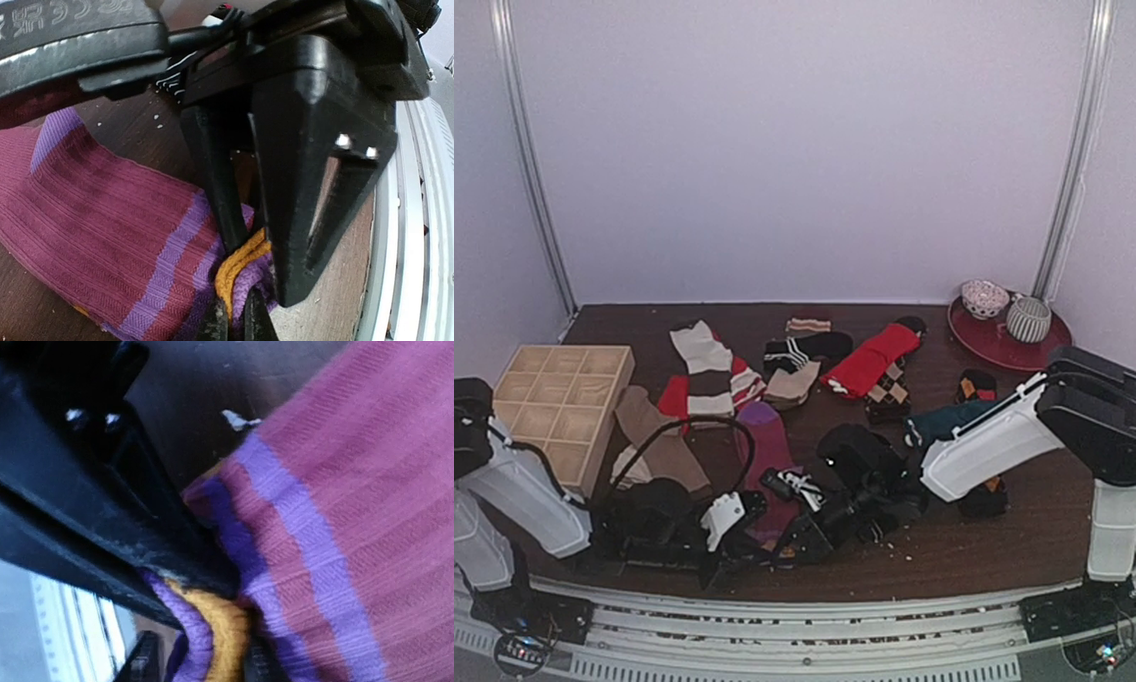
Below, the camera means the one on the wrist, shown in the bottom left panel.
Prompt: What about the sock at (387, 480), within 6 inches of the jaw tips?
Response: yes

